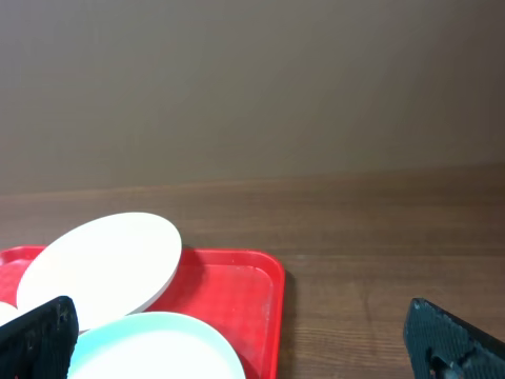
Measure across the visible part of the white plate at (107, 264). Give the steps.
True size ≈ 17.9 cm
Opposite edges: (17, 301), (180, 243)
Apparent size = √((180 − 17)² + (301 − 243)²) = 173 px
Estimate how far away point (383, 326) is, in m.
0.305
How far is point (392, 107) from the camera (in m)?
0.540
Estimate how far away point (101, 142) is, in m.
0.632
